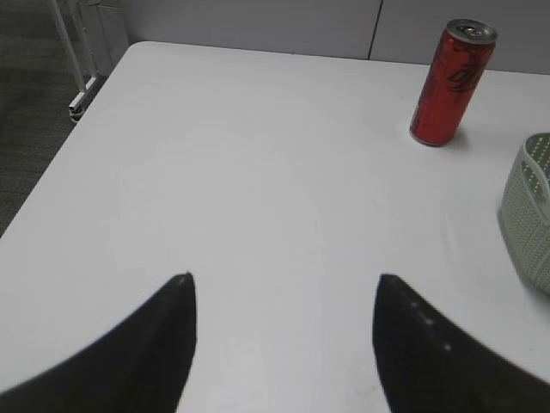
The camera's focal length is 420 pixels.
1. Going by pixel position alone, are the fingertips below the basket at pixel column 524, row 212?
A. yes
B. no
A
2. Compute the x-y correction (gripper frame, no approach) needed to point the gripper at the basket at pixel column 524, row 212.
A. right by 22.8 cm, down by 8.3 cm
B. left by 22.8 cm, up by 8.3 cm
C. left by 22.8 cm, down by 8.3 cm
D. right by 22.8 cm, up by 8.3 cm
A
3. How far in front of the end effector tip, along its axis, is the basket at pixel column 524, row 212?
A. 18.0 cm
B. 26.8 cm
B
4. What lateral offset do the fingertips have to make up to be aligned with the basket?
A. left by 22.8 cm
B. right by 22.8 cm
B
